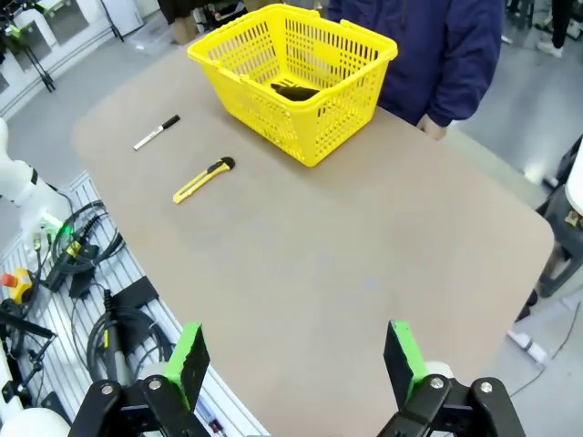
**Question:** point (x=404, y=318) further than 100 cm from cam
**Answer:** No

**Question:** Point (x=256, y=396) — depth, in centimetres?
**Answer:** The depth is 43.6 cm.

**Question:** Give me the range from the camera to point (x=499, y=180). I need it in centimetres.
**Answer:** Somewhere near 159.7 cm.

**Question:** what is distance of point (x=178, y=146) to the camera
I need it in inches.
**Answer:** It's roughly 28.0 in from the lens.

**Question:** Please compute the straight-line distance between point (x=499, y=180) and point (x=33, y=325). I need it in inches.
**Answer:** Just about 82.0 in.

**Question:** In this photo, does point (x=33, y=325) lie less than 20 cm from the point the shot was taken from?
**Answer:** No

